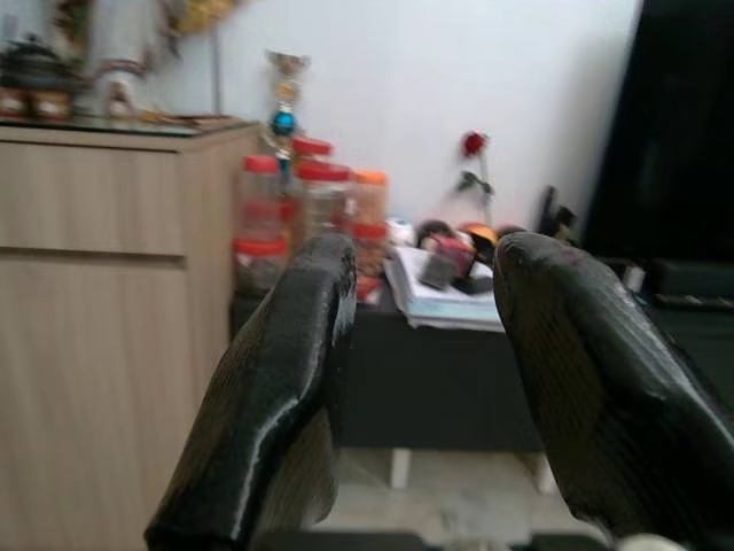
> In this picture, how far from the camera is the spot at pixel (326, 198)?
approximately 35.6 inches
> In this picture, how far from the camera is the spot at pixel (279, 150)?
approximately 43.7 inches
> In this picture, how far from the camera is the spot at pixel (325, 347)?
approximately 2.4 inches
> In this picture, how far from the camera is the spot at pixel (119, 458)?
approximately 31.3 inches
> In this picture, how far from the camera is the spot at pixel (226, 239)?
approximately 33.0 inches
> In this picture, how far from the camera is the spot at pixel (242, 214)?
approximately 35.0 inches
